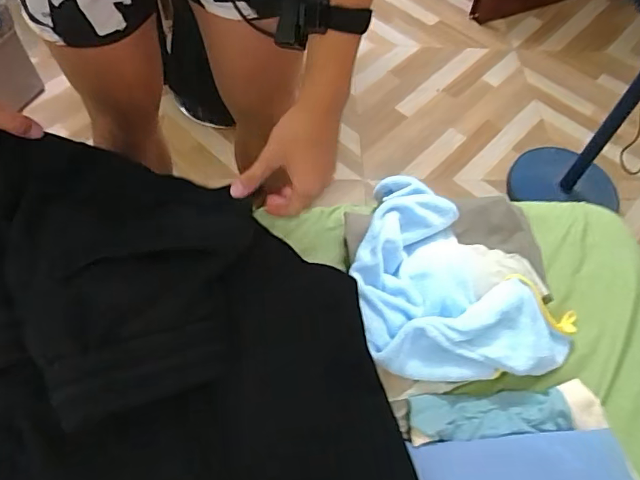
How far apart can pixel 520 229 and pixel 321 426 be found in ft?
1.158

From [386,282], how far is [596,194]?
803 millimetres

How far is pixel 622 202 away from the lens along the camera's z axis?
48.00 inches

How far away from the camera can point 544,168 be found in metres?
1.250

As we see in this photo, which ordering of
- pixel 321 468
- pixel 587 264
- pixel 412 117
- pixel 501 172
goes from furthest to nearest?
pixel 412 117, pixel 501 172, pixel 587 264, pixel 321 468

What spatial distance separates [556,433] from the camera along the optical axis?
0.551 metres

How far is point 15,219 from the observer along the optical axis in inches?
19.00

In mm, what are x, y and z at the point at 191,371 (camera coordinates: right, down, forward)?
(-118, 119, 456)

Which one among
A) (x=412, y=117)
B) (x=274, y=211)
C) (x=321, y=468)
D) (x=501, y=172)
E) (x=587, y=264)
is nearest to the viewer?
(x=321, y=468)

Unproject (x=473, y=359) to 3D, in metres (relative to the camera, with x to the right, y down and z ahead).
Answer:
(0.174, 0.133, 0.562)

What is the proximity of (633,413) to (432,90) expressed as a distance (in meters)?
1.157

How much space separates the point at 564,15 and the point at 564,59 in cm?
22.4

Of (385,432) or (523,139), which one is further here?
(523,139)

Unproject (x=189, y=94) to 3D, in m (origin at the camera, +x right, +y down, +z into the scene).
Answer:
(-0.395, -0.447, 1.451)

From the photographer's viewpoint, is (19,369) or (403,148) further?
(403,148)

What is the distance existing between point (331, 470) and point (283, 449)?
5.2 centimetres

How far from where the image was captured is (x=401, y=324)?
58.6 cm

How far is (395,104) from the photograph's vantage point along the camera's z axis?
150.1 cm

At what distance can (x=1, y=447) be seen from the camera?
1.412ft

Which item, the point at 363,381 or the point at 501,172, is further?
the point at 501,172

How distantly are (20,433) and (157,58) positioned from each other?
1.765 feet

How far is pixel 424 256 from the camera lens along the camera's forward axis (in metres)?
0.626

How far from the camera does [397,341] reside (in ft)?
1.855
